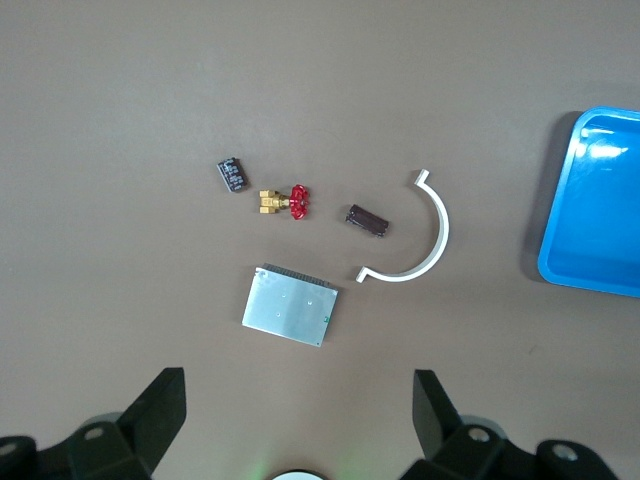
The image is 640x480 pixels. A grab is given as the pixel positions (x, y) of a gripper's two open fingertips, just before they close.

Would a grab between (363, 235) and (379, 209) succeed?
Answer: Yes

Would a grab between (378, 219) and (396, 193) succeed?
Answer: No

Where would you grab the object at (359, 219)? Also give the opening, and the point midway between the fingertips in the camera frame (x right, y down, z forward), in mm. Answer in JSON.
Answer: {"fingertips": [[360, 233], [373, 206]], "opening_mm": 46, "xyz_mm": [68, -38, 606]}

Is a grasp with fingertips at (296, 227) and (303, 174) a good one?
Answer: Yes

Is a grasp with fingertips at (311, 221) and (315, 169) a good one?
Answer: No

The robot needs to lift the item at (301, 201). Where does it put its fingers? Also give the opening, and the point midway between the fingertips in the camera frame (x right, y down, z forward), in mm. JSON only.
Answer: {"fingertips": [[285, 201], [313, 201]], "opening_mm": 42, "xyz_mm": [-36, -66, 595]}

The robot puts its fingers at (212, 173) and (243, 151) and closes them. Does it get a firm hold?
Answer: Yes

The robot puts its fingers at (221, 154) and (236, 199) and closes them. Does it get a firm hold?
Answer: Yes

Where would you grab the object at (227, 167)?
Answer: [[220, 181], [248, 169]]

